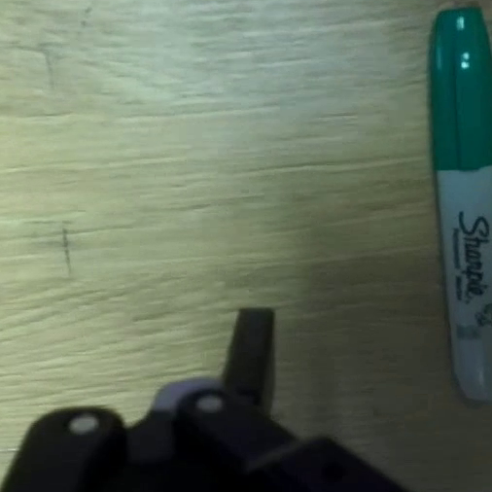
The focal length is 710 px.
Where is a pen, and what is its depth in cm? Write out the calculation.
Pixel: (464, 121)
Edges: (456, 9), (484, 402)
Span in the image = √((484 - 456)² + (402 - 9)²) = 394 px
Real span ≈ 14.3 cm
Distance from the camera = focal length × real span / span in the image = 710 × 14.3 / 394 = 25.8 cm
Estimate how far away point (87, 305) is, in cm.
27.1
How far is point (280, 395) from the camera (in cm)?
28.3
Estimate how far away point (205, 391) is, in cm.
11.6
